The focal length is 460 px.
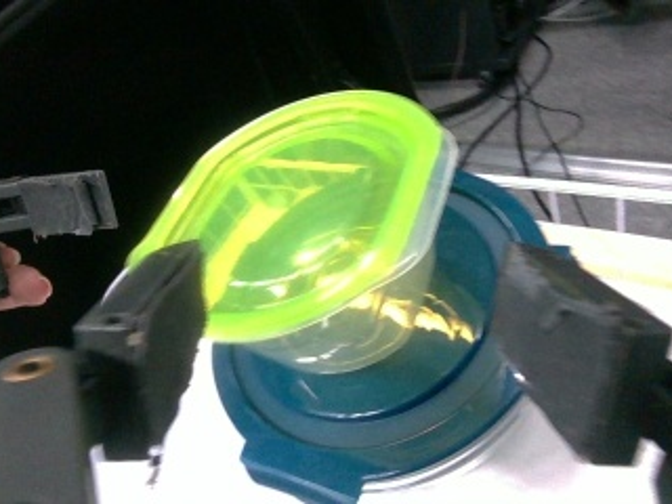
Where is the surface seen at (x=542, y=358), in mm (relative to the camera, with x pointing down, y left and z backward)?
(19, -37, -85)

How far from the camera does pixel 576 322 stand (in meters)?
0.076

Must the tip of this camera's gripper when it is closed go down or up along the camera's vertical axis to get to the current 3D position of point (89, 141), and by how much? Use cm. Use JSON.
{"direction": "up", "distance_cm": 26.3}

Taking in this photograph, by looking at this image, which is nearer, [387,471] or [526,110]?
[387,471]

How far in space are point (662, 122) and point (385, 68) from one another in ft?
2.402

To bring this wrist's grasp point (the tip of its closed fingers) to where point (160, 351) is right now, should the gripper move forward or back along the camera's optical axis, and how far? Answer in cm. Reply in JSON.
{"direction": "back", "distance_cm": 4.0}

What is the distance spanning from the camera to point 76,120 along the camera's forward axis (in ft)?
3.209

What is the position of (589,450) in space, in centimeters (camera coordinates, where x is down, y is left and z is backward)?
(3.1, -4.0, -7.4)

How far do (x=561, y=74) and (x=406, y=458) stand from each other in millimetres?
1606

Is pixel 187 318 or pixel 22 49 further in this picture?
pixel 22 49

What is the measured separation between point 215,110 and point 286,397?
4.076 feet

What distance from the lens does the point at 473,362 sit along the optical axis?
156 millimetres

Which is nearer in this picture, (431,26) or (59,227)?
(59,227)

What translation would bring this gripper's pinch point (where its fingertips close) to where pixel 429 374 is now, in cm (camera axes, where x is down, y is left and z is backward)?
(3.4, -3.1, -4.6)

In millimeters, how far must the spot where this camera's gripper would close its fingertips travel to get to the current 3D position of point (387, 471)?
71

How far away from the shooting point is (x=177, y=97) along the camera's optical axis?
1174mm

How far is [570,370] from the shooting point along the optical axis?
0.078 meters

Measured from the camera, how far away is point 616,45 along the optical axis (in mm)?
1455

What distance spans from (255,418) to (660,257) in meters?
0.399

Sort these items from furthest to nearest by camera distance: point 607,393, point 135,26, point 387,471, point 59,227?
1. point 135,26
2. point 59,227
3. point 387,471
4. point 607,393

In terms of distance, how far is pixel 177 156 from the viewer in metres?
1.198

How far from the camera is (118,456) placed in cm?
7.0

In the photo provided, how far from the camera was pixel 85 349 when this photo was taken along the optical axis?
2.66 inches

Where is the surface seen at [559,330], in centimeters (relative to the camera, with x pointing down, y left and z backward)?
(1.3, -3.8, -8.0)

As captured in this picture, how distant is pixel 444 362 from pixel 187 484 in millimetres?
395

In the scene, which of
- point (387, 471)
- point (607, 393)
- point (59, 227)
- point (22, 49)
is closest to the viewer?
point (607, 393)

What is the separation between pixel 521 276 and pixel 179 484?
1.545 ft
